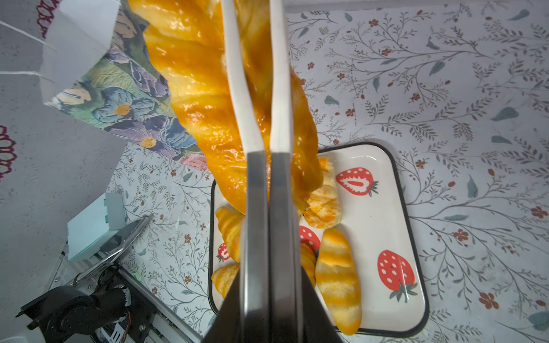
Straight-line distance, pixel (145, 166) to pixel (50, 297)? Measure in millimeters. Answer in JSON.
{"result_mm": 298}
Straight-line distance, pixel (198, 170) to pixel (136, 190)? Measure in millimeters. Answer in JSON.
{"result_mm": 208}
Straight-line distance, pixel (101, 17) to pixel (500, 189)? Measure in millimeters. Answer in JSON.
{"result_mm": 660}
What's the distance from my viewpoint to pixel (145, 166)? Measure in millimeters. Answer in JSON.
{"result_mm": 538}
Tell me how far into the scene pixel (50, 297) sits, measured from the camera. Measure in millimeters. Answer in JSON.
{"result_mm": 336}
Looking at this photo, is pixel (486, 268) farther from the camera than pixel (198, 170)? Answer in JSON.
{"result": false}
